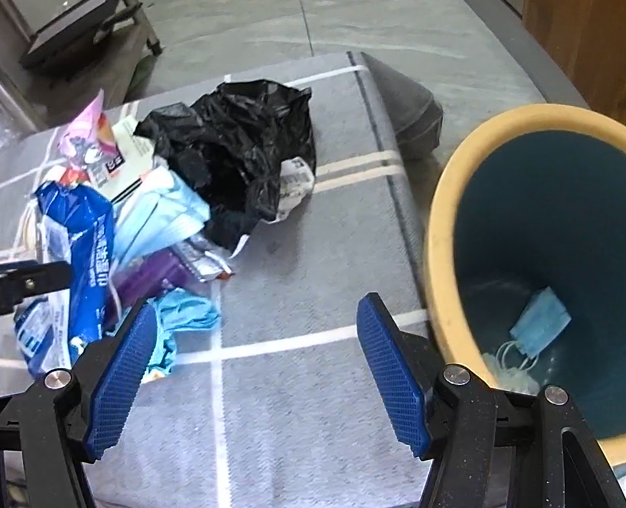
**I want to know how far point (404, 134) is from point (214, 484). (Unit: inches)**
Roughly 15.8in.

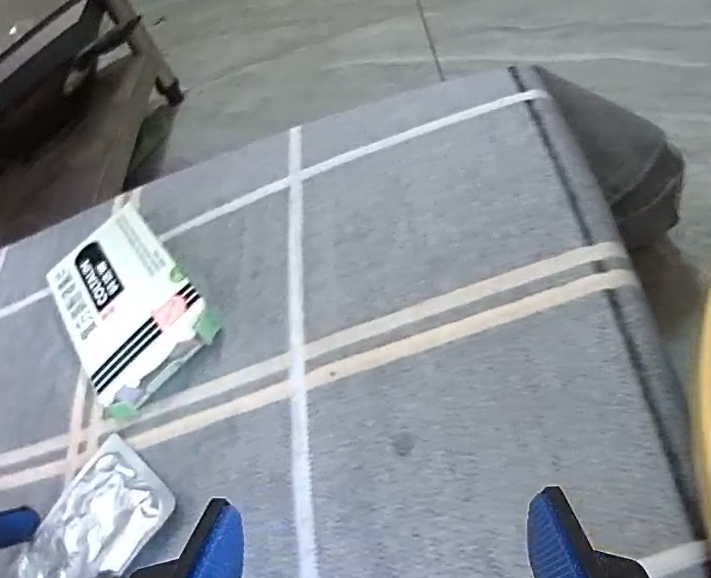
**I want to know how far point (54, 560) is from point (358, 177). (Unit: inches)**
Roughly 9.6in.

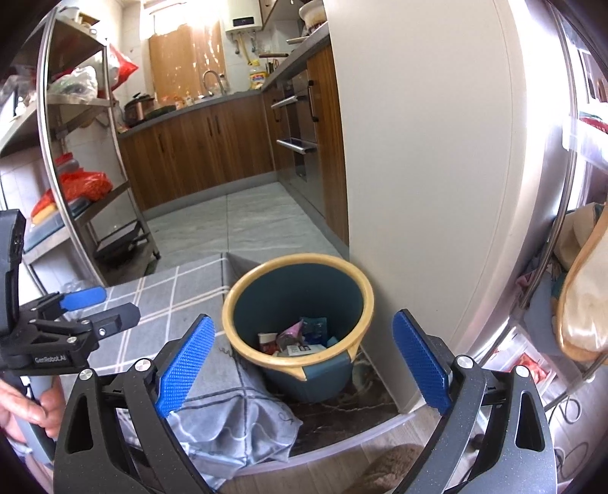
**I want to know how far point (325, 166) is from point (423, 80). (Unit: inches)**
Roughly 24.3in.

